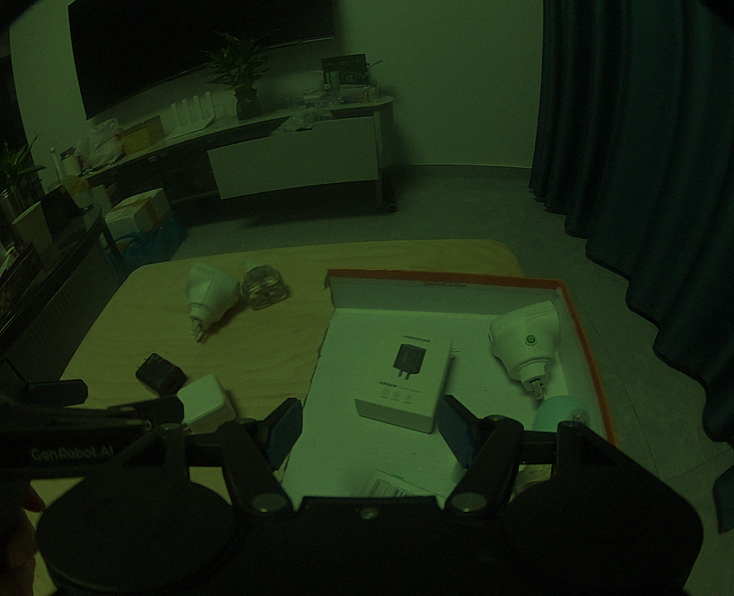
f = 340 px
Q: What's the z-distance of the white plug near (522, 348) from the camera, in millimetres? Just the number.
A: 244
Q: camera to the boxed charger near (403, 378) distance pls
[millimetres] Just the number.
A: 249
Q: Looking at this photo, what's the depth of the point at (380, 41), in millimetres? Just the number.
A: 1097
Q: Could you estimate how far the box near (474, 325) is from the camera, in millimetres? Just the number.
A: 317
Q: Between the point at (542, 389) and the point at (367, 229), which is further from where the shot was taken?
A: point at (367, 229)
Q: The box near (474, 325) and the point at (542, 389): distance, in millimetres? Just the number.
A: 91
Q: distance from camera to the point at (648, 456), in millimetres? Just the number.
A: 523
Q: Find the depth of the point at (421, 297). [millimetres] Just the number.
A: 323
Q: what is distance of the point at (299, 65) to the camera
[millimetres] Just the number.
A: 1164
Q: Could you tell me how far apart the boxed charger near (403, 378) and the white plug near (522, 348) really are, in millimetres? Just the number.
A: 95
